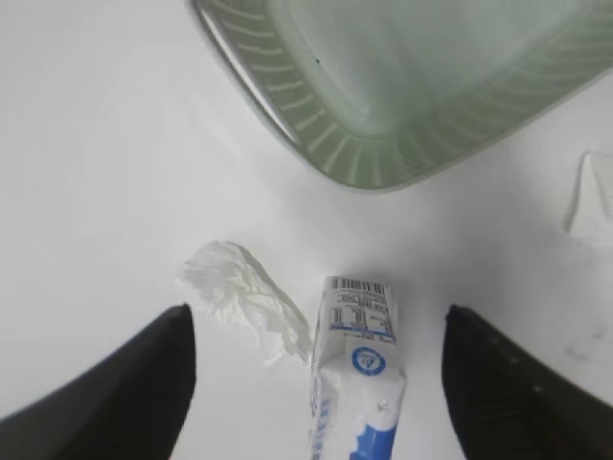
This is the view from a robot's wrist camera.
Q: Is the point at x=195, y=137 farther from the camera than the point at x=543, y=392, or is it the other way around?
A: the point at x=195, y=137
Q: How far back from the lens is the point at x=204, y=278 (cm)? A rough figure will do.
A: 27 centimetres
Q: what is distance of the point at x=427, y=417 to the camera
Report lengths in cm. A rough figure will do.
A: 31 centimetres
